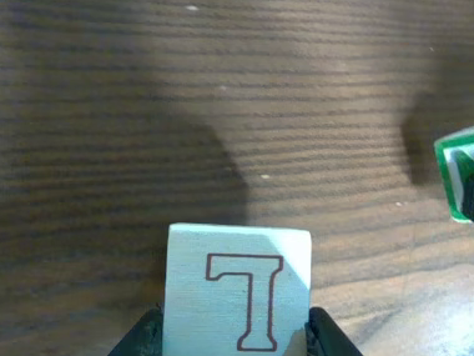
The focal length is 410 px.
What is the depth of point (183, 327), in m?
0.08
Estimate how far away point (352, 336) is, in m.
0.15
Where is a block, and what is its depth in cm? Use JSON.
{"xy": [236, 307], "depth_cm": 8.5}
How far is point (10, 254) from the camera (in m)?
0.10
